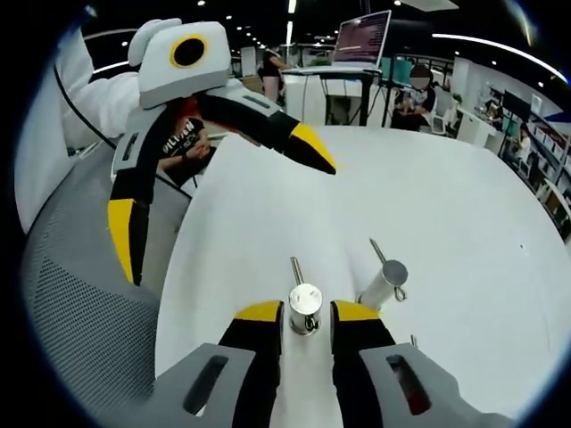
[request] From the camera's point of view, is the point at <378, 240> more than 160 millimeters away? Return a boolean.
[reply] True
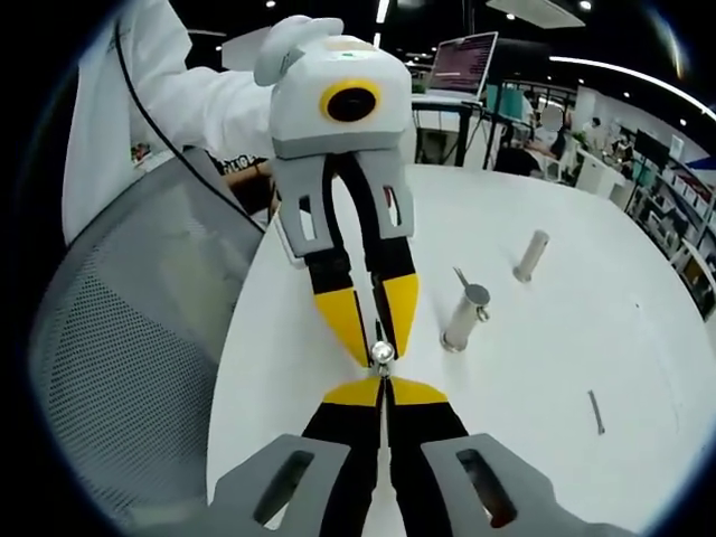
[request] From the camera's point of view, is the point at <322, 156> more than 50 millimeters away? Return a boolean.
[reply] True
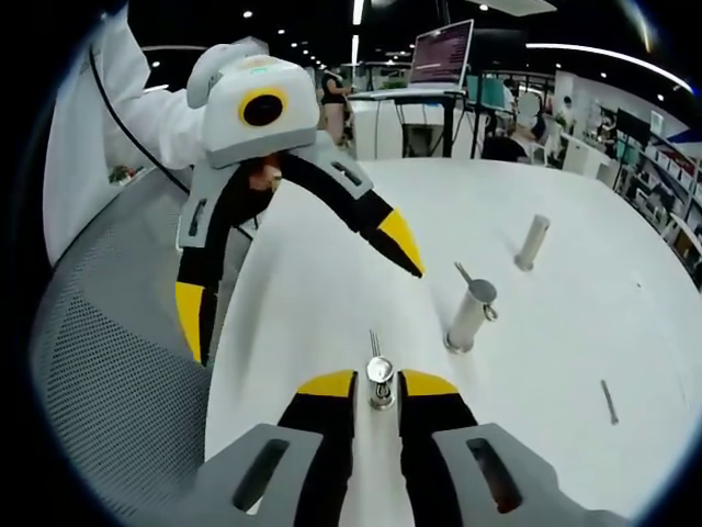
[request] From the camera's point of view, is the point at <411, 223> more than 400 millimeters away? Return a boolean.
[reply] False
